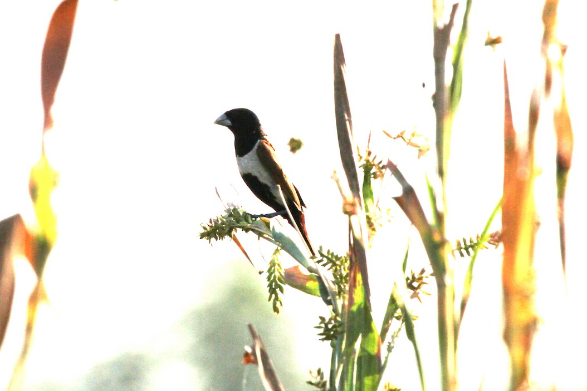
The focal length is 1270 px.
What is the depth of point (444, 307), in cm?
81.9
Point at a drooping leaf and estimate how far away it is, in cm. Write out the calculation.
Position in the image: (517, 237)
Edges: (504, 61), (517, 387)
Size in pixels = sqrt((517 - 504)^2 + (387 - 61)^2) = 326 px
Physical size: about 20.2 cm
Depth = focal length * physical size / size in pixels = 1270 * 20.2 / 326 = 78.7 cm
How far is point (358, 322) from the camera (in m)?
0.885
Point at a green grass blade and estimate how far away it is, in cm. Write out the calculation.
Position in the image: (473, 261)
Edges: (459, 317), (502, 199)
Size in pixels = sqrt((502 - 459)^2 + (317 - 199)^2) = 126 px
Physical size: about 8.5 cm
Depth = focal length * physical size / size in pixels = 1270 * 8.5 / 126 = 85.7 cm
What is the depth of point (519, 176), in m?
0.797
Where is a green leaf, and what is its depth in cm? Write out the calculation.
Position in the image: (359, 340)
Edges: (356, 263), (360, 388)
Size in pixels = sqrt((360 - 356)^2 + (388 - 263)^2) = 125 px
Physical size: about 8.8 cm
Depth = focal length * physical size / size in pixels = 1270 * 8.8 / 125 = 89.4 cm
